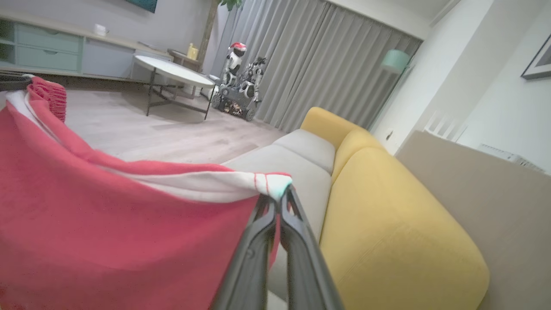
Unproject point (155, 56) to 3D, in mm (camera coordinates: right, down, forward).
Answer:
(-1354, -1302, 2350)

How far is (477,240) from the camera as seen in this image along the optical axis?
1.932 feet

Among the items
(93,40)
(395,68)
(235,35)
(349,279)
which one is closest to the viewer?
(349,279)

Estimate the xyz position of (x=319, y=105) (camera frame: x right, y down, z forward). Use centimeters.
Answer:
(73.5, -112.4, 356.4)

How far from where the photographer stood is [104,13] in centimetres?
197.3

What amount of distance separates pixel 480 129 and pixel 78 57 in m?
3.036

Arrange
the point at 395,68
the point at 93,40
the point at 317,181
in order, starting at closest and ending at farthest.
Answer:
the point at 317,181 < the point at 93,40 < the point at 395,68

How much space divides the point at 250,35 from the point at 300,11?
2.923ft

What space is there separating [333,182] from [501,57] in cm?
134.9

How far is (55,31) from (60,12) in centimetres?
37.3

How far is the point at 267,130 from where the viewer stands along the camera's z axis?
11.156 feet

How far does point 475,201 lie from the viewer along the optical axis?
67.7 centimetres

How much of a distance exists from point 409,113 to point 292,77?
2232 millimetres

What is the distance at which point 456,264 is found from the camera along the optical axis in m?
0.451

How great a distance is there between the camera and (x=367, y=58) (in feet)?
10.485

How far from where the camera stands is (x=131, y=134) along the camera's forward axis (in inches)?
63.09

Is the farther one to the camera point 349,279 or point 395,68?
point 395,68

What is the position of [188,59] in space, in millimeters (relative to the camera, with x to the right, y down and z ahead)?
(-1140, -1468, 2739)

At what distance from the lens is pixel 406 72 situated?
2.890m

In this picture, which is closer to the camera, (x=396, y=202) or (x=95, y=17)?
(x=396, y=202)

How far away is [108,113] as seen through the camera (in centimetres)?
173.6

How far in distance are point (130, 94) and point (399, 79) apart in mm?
3583

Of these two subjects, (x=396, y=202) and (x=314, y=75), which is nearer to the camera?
(x=396, y=202)
